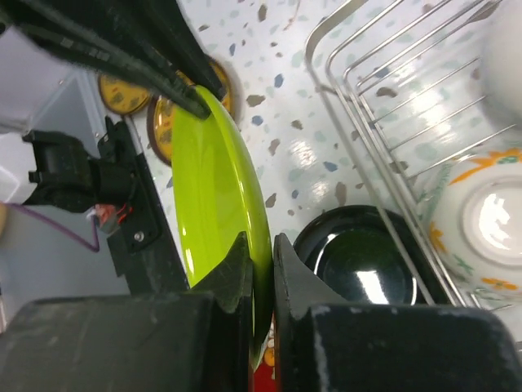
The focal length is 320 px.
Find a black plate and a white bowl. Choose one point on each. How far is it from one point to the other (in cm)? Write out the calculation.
Black plate: at (347, 245), depth ≈ 31.7 cm
White bowl: at (470, 206), depth ≈ 20.7 cm
Difference across the image ≈ 6.7 cm
Depth difference = 31.7 − 20.7 = 11.0 cm
Straight-line distance = √(difference across the image² + depth difference²) = √(6.7² + 11.0²) = 12.9 cm
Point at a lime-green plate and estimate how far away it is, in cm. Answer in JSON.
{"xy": [218, 196], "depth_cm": 17.9}
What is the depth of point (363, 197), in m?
0.318
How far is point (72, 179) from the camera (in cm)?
36.7
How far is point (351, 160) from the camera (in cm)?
32.6
